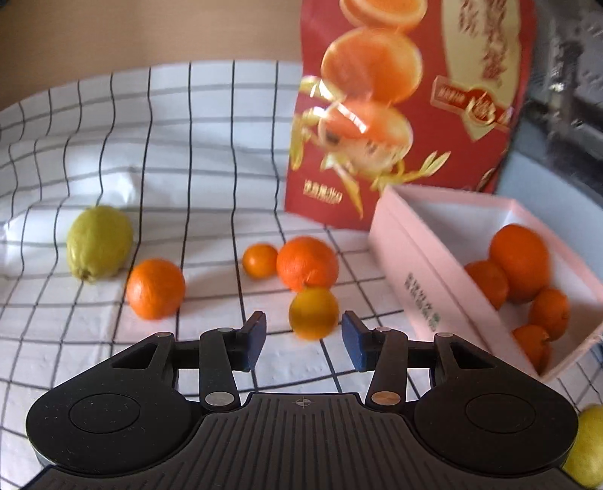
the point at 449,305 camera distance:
15.3cm.
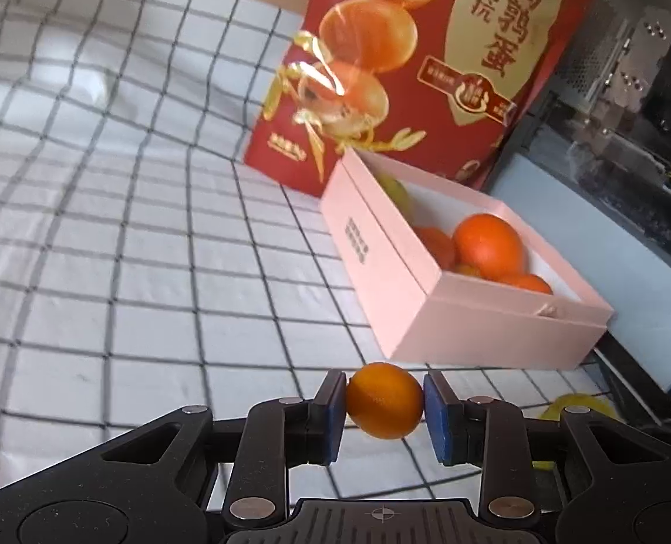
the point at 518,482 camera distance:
6.5cm.
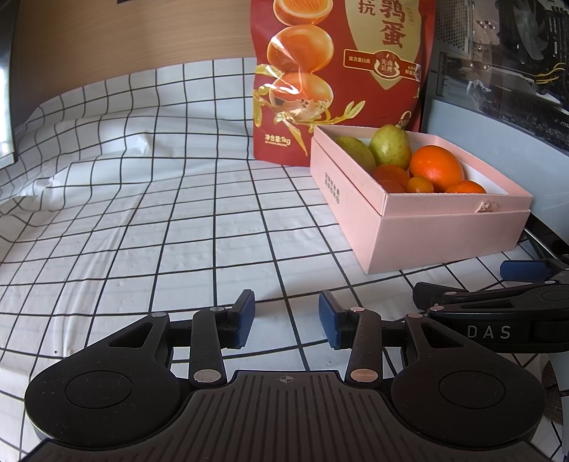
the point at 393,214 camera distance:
16.5cm.
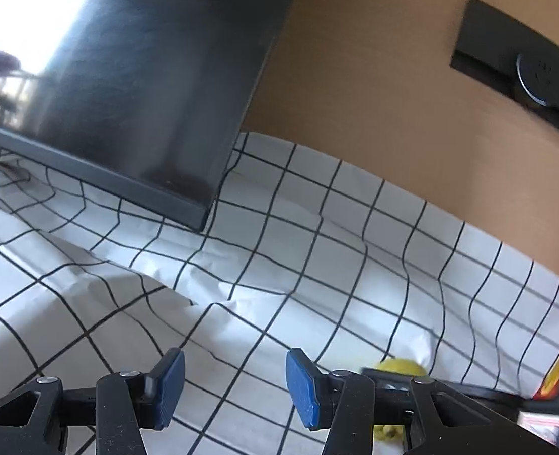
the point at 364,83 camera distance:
35.1cm.
